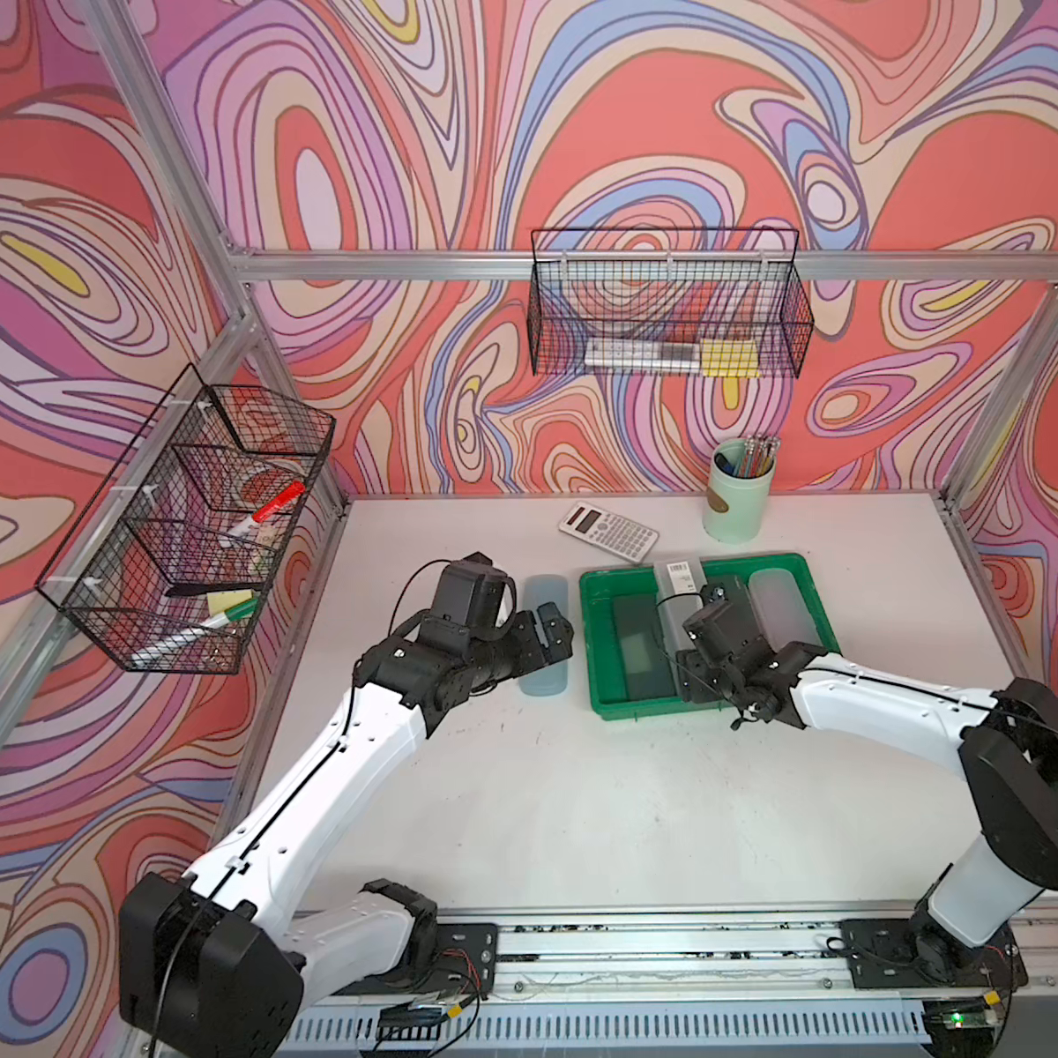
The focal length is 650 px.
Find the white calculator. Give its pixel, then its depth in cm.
(627, 539), 115.0 cm
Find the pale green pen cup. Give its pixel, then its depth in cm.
(735, 509), 109.3 cm
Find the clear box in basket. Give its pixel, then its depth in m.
(670, 354), 0.836 m
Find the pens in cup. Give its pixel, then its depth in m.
(758, 452), 1.063 m
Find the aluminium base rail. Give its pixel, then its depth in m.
(575, 981), 0.740 m
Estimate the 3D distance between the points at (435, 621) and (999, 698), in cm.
47.9
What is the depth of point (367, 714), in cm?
50.9
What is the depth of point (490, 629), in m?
0.632
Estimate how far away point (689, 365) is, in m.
0.849
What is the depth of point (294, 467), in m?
0.889
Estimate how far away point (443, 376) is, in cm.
107.8
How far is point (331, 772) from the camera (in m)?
0.469
